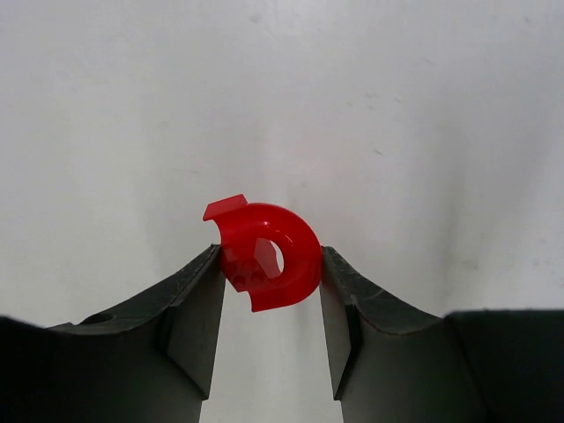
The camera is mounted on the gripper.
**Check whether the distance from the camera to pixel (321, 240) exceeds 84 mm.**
Yes.

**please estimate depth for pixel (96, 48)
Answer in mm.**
190 mm.

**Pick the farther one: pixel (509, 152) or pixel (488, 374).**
Pixel (509, 152).

